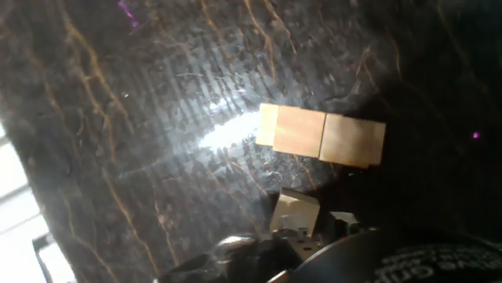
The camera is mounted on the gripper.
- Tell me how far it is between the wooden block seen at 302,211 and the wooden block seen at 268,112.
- 7.4 centimetres.
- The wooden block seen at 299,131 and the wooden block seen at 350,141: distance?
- 3.4 centimetres.
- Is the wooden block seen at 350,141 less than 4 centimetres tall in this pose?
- No.
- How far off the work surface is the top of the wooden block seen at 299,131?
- 5.8 centimetres.
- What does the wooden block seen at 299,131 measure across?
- 3.0 centimetres.
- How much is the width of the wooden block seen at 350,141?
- 3.0 centimetres.
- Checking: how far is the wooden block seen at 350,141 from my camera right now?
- 22.9 centimetres.
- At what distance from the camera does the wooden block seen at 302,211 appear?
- 25.1 centimetres.
